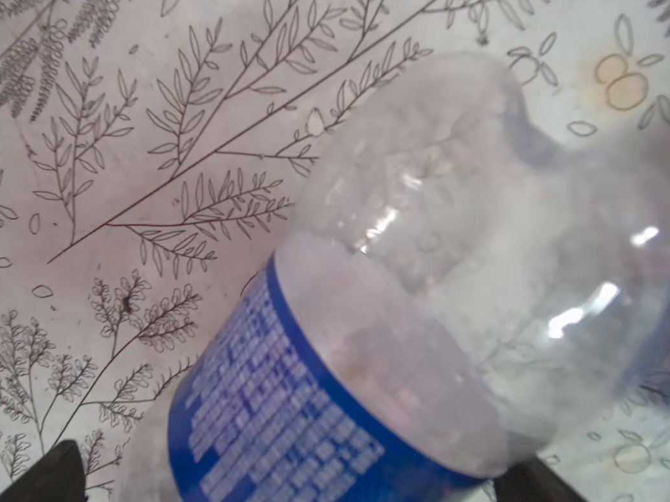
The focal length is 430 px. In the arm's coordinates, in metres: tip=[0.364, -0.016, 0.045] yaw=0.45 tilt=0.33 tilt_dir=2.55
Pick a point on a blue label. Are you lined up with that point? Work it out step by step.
Blue label: pixel (304, 488)
Going straight down, the gripper lands at: (289, 468)
Offset right in the picture ≈ 0.006 m
Offset up in the picture ≈ 0.015 m (measured in the arm's xy plane; from this camera angle, the point appears below the landing spot)
Picture right, in the arm's axes = (cos(yaw), sin(yaw)) = (cos(0.45), sin(0.45)) = (0.900, 0.435)
Picture up, in the arm's axes = (-sin(yaw), cos(yaw)) = (-0.435, 0.900)
Move = offset right · picture right + offset up · picture up = 0.006 · (0.900, 0.435) + 0.015 · (-0.435, 0.900) = (-0.001, 0.016) m
Target = tip + move = (0.364, -0.016) + (-0.001, 0.016) = (0.363, 0.000) m
Distance to move = √((-0.001)² + 0.016²) = 0.016 m
Lined up (within 0.02 m)? 0.016 < 0.02, so yes
